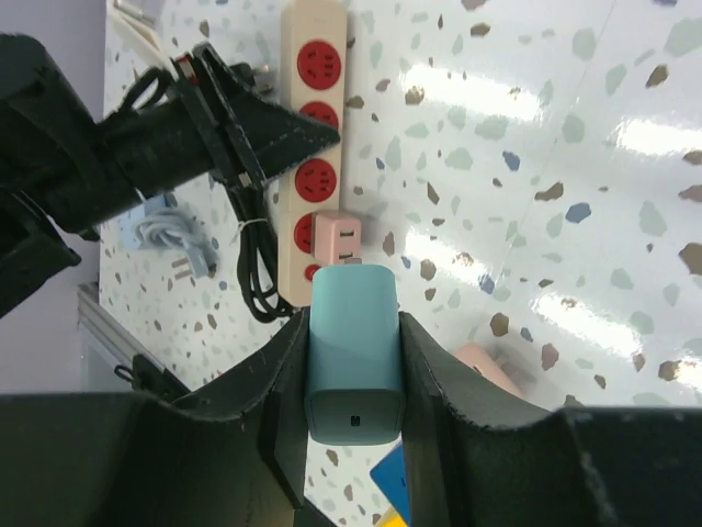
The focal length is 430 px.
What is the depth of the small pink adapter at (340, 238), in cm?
35.7
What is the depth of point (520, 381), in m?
0.326
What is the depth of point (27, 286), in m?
0.273
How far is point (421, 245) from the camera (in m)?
0.354
